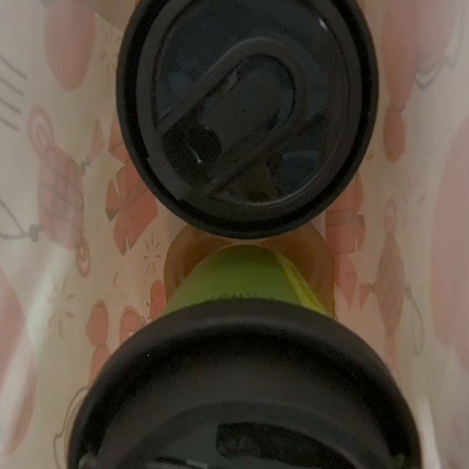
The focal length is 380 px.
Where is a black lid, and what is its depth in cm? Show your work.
Pixel: (248, 81)
Opposite edges: (117, 87), (377, 87)
Apparent size = 377 - 117 = 260 px
True size ~ 8.2 cm
Depth = focal length * true size / apparent size = 380 * 8.2 / 260 = 12.0 cm
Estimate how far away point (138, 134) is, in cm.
12.4
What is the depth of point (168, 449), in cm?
7.7
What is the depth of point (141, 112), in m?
0.12
